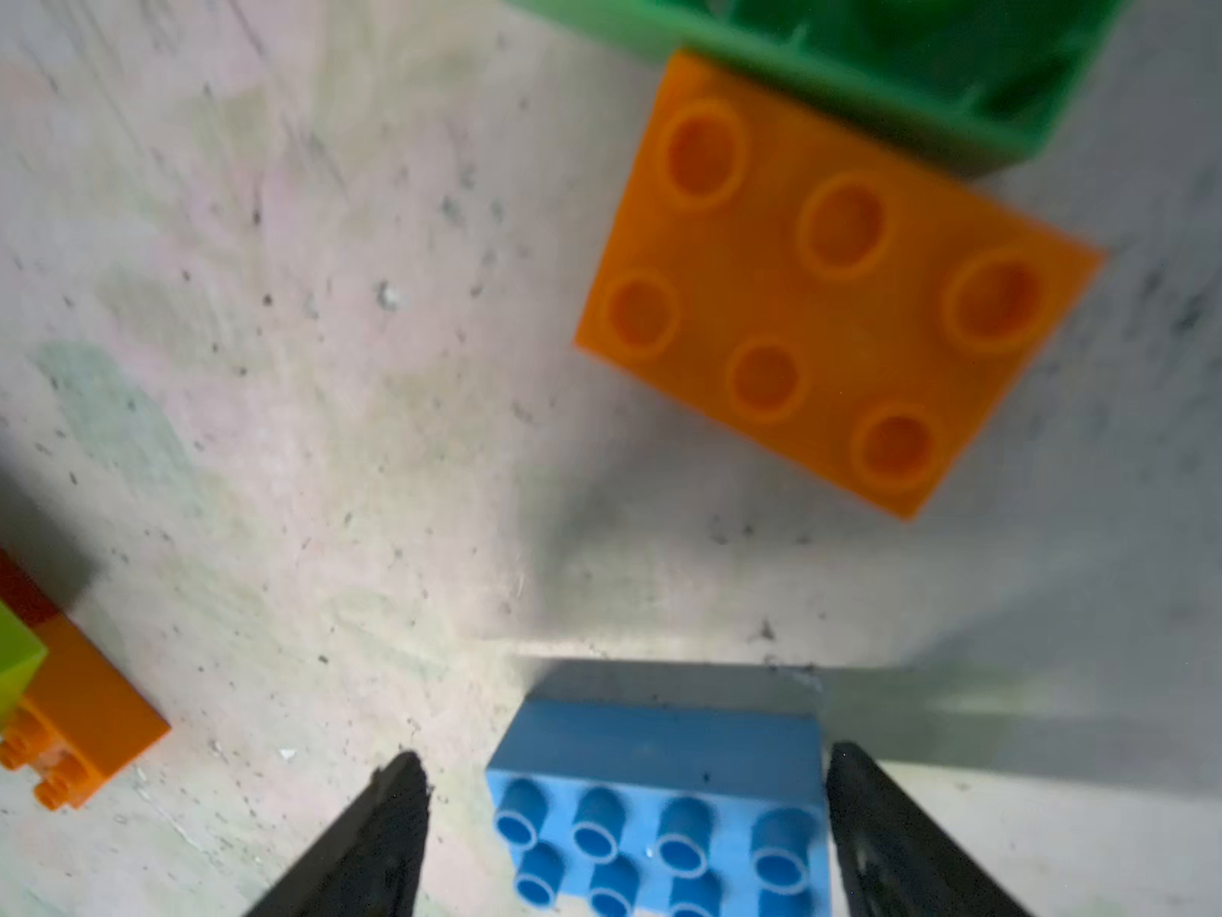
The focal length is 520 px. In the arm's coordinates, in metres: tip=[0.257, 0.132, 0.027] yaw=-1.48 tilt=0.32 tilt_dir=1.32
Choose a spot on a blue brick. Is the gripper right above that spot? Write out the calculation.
Blue brick: at (655, 810)
Spot straight below the gripper: (619, 759)
Offset right in the image: about 0.008 m
Offset up in the image: about -0.006 m
Image right, in the arm's axes = (cos(yaw), sin(yaw)) = (cos(-1.48), sin(-1.48)) = (0.091, -0.996)
Image up, in the arm's axes = (-sin(yaw), cos(yaw)) = (0.996, 0.091)
Move = offset right * image right + offset up * image up = 0.008 * (0.091, -0.996) + (-0.006) * (0.996, 0.091) = (-0.005, -0.009) m
New position = tip + move = (0.257, 0.132) + (-0.005, -0.009) = (0.252, 0.123) m
Distance to move = sqrt((-0.005)^2 + (-0.009)^2) = 0.010 m
Lined up (within 0.02 m)? 0.010 < 0.02, so yes
